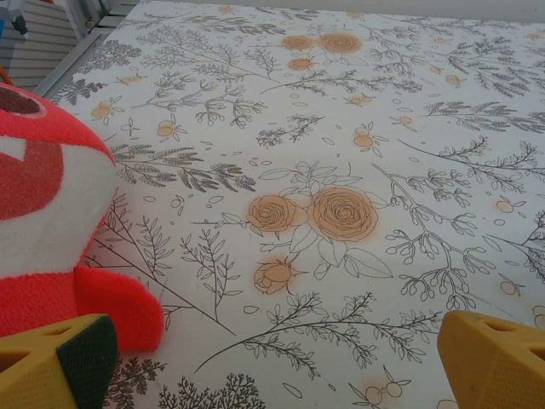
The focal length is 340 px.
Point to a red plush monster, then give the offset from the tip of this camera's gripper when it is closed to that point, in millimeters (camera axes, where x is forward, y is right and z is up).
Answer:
[51, 230], offset (29, -82, 25)

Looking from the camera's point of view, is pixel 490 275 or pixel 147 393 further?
pixel 490 275

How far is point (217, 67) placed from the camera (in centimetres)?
29.1

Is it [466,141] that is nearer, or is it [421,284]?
[421,284]

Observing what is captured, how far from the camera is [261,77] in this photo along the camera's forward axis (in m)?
0.282

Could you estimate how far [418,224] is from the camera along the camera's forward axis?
0.190m

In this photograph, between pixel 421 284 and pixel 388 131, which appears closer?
pixel 421 284

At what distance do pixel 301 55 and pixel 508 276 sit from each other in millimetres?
238

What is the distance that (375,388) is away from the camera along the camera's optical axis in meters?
0.139

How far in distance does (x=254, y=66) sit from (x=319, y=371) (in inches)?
9.66

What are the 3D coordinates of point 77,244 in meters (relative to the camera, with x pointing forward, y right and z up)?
(0.134, -0.077, -0.016)

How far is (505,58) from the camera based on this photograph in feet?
0.991

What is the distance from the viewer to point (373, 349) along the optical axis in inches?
5.86

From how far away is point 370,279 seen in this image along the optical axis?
0.170m

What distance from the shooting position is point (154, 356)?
0.483 ft

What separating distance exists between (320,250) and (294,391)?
6.9 centimetres

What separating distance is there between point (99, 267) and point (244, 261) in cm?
7.6

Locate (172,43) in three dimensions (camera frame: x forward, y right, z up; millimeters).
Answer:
(318, -92, 153)
